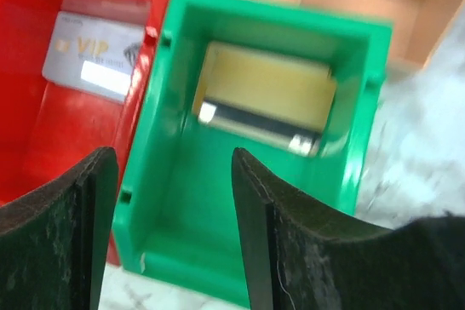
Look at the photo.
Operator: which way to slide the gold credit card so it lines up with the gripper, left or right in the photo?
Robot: left
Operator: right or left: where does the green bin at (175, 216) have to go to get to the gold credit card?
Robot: right
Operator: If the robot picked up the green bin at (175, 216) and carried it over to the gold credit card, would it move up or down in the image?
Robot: up
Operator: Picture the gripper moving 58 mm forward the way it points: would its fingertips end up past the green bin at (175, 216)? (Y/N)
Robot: Y
